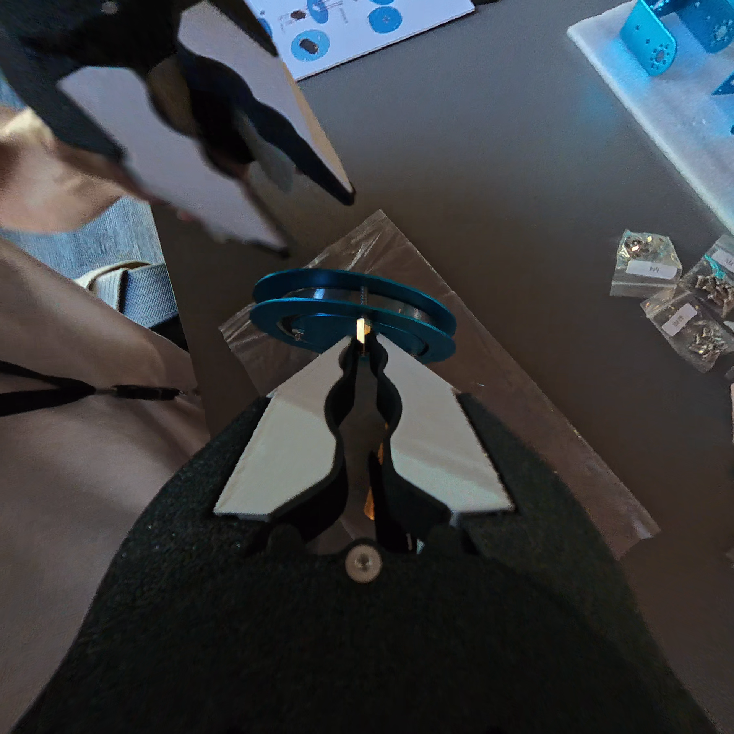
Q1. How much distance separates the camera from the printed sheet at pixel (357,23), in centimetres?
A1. 31.7 centimetres

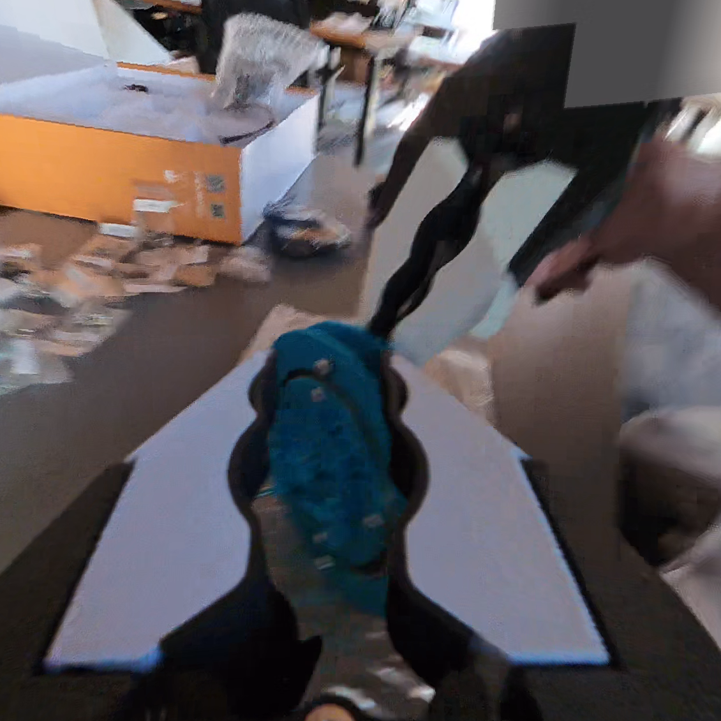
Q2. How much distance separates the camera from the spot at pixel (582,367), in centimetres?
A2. 42.0 centimetres

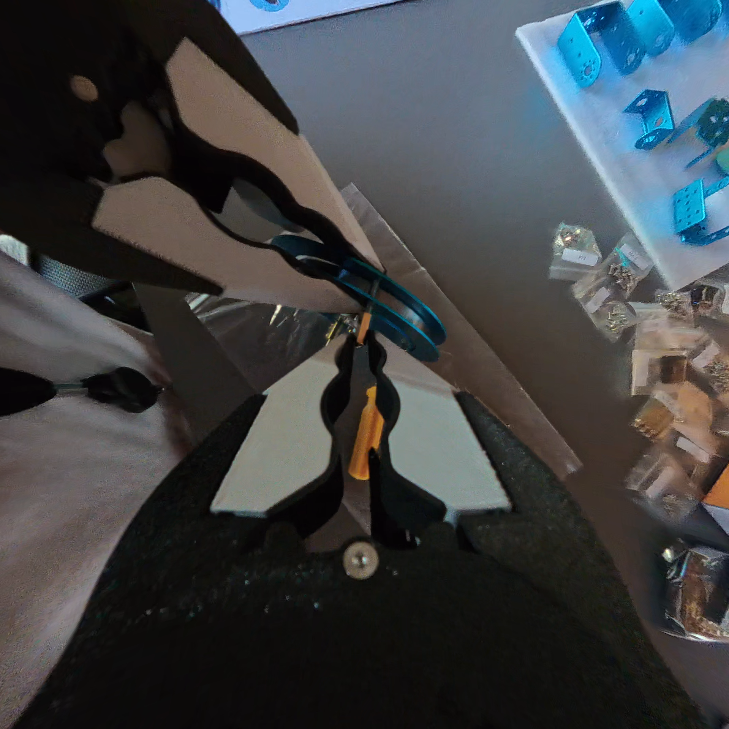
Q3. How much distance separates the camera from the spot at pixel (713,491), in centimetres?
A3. 26.5 centimetres

